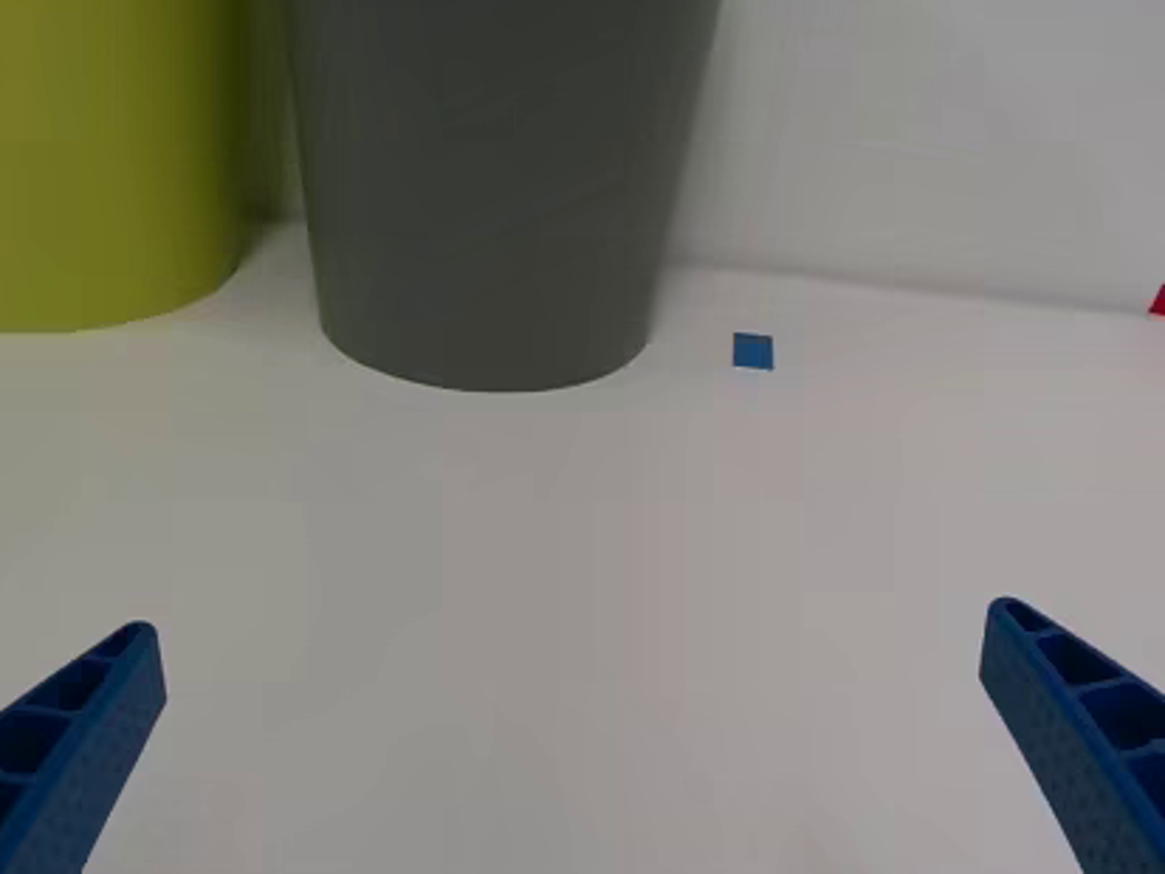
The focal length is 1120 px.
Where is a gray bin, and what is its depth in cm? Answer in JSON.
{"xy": [495, 69], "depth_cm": 39.8}
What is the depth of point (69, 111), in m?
0.44
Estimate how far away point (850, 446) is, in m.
0.45
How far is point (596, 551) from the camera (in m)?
0.38
